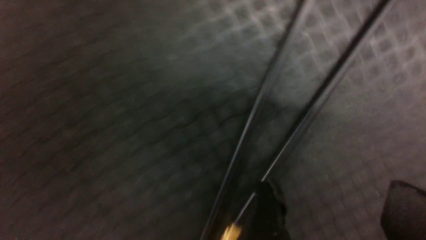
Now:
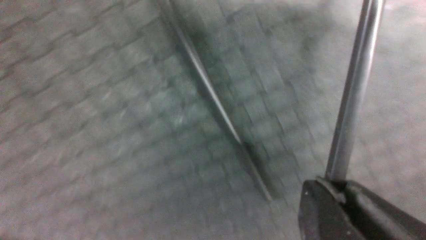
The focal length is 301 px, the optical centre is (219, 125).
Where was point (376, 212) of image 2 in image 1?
on the gripper
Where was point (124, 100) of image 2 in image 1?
[154, 179]
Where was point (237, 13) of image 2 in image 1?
[227, 119]
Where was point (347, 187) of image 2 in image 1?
on the gripper
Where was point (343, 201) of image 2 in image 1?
on the gripper
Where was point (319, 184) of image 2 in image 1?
on the gripper
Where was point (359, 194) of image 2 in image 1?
on the gripper
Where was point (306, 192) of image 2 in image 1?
on the gripper
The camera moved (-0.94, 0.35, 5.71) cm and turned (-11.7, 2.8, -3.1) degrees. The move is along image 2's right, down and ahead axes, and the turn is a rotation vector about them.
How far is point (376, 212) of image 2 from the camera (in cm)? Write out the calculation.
Same point in image 1: it moves with the camera, so can't triangulate
Depth by eye ≈ 8.9 cm
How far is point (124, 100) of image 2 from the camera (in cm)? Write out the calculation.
Same point in image 1: (154, 179)
Lens distortion: small
With the camera's turn undone = (154, 179) rotated by (11.7, -2.8, 3.1) degrees = (138, 113)
Shift in x = 138 − 124 = 14 px
Pixels from centre = 138 − 219 = -81 px
Depth = (focal length × move right − pixels from centre × move ahead) ÷ shift = (301 × (-0.94) − (-81) × 5.71) ÷ 14 = (-282.94 − (-462.51)) ÷ 14 = 179.57 ÷ 14 = 12.8 cm
